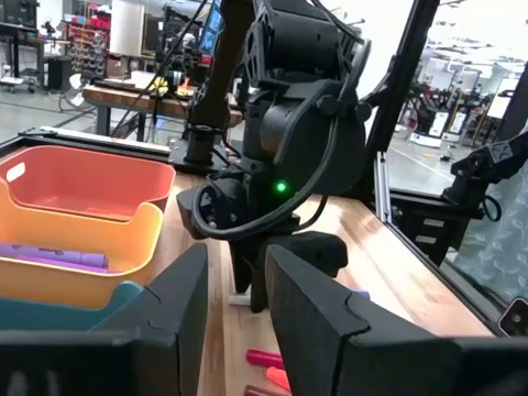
Sweeping your eyes across the image from left to right, which do you reach first, the purple marker @ (83, 257) or the orange marker @ (276, 374)? the purple marker
Suppose the orange marker @ (276, 374) got nudged directly toward the purple marker @ (83, 257). Would it move to the right or left in the image? left
